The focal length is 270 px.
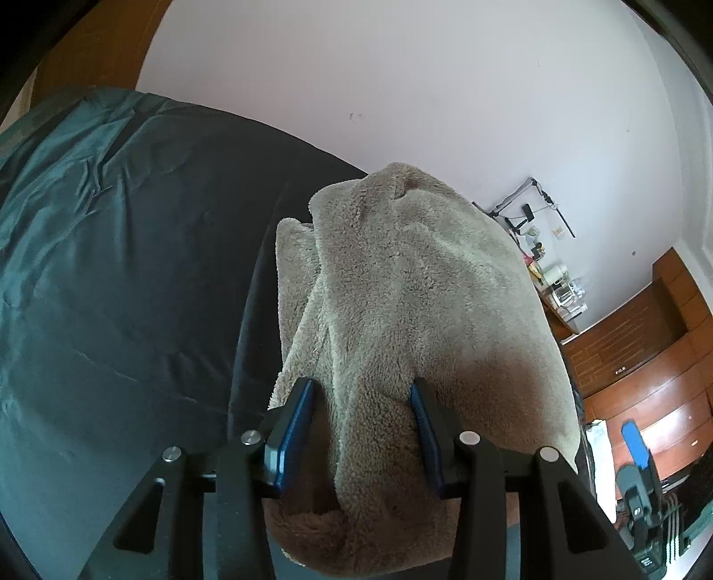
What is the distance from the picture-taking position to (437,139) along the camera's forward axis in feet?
4.102

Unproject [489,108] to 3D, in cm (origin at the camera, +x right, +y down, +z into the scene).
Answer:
(70.1, -108.9, 106.1)

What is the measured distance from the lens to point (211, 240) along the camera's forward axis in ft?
0.601

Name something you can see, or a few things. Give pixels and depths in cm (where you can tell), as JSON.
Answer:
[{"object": "dark bed sheet", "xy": [187, 276], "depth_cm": 16.0}, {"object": "teal blanket", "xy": [67, 214]}, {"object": "beige fleece garment", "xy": [414, 285], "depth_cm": 13.6}]

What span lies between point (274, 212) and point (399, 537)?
0.258m

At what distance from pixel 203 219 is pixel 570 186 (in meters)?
2.144

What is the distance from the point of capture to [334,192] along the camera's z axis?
17.3 centimetres

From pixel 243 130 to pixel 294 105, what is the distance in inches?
44.32

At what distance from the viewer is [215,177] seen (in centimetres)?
21.8

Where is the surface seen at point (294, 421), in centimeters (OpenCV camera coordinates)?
(-2.1, 3.6, 8.2)

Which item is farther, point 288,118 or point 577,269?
point 577,269

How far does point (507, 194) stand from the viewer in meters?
1.496

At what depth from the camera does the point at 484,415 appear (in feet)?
0.373

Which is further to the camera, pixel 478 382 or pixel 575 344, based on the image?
pixel 575 344

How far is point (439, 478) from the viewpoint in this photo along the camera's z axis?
2.67 inches

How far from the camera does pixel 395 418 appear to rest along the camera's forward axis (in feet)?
0.324

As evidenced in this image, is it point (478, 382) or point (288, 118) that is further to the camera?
point (288, 118)

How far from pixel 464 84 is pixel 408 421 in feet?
5.144
